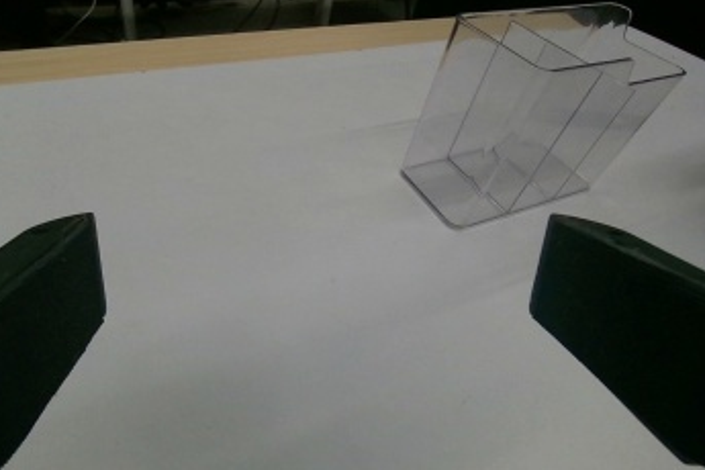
(1) Would you say the organizer is wider than 8 cm?
Solution: Yes
(2) Need depth of the organizer from the camera. Answer in centimeters.
Solution: 19.7 cm
